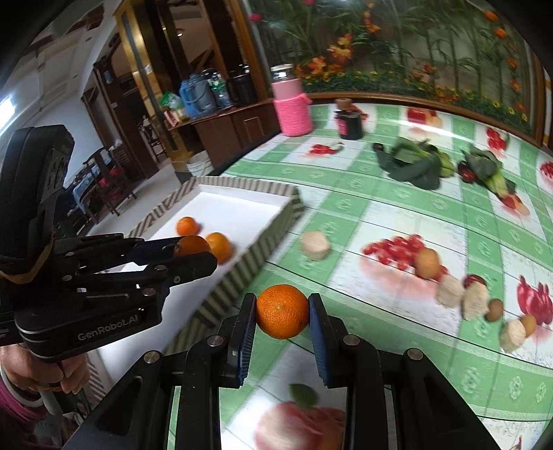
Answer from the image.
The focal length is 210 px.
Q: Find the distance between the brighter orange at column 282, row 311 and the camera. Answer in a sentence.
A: The camera is 104 millimetres from the brighter orange at column 282, row 311.
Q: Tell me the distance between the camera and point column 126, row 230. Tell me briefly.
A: Maybe 2009 millimetres.
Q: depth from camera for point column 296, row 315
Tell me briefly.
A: Somewhere near 105 millimetres.
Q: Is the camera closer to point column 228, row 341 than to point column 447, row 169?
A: Yes.
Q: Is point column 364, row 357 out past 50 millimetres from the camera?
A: Yes.
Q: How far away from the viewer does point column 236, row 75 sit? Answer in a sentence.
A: It's about 1111 millimetres away.
